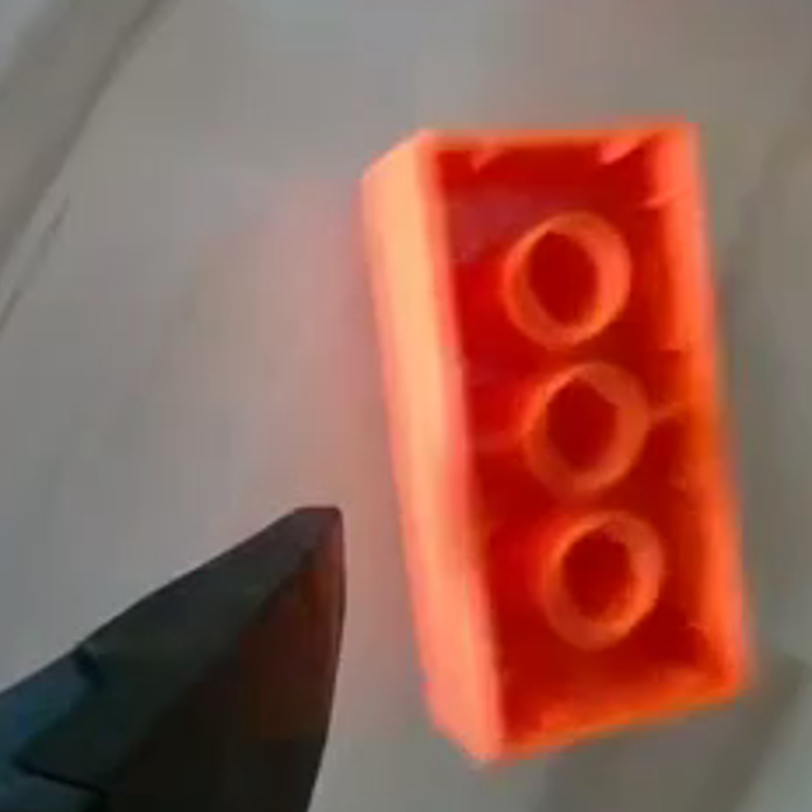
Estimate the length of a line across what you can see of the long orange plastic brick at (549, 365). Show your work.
True size: about 5.9 cm
Endpoints: (525, 134), (589, 732)
Size in pixels = sqrt((589 - 525)^2 + (732 - 134)^2) = 601 px
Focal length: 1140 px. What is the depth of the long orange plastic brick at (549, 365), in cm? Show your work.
Depth = focal length * true size / size in pixels = 1140 * 5.9 / 601 = 11.2 cm
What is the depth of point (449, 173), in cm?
11.2
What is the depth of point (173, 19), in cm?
12.1
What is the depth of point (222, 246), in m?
0.123
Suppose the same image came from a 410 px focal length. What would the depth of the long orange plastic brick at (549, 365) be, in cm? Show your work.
Depth = focal length * true size / size in pixels = 410 * 5.9 / 601 = 4.0 cm
